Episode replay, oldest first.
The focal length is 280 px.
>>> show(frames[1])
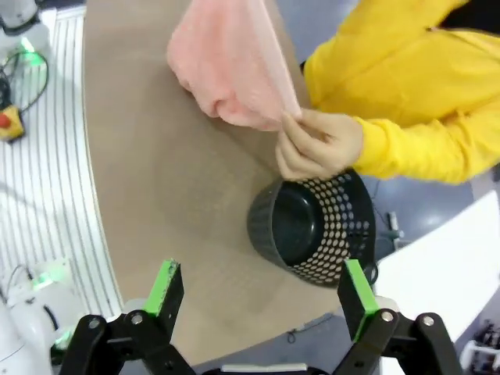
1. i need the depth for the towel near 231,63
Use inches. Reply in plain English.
About 17.9 inches from the camera.
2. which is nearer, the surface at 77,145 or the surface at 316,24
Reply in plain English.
Closer: the surface at 77,145
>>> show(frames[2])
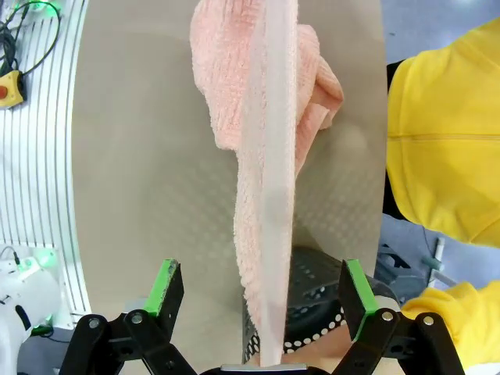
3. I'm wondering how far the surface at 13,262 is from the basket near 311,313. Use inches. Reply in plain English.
It comes to 28.7 inches.
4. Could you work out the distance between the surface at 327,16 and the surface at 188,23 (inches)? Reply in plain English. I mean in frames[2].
They're about 10.3 inches apart.
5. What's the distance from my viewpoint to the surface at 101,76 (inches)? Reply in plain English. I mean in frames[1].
About 22.7 inches from the camera.
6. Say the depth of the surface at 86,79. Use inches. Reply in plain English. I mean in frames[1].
Close to 22.1 inches.
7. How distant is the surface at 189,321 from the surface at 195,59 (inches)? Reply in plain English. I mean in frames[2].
18.4 inches
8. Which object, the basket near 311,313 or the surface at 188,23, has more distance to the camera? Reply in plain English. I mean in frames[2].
The basket near 311,313 is deeper.
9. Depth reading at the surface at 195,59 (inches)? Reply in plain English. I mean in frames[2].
14.5 inches, roughly.
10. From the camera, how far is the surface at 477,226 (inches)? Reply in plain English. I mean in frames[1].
Roughly 42.3 inches from the viewpoint.
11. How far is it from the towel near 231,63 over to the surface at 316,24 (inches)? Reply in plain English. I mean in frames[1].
Best guess: 79.1 inches.
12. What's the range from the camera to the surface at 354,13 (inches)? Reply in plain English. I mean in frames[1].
I'd estimate 23.3 inches.
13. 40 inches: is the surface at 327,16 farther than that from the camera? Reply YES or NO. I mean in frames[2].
NO
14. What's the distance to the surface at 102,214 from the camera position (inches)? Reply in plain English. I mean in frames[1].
I'd say 21.6 inches.
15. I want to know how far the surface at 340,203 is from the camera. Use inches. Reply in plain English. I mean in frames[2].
Roughly 20.4 inches from the viewpoint.
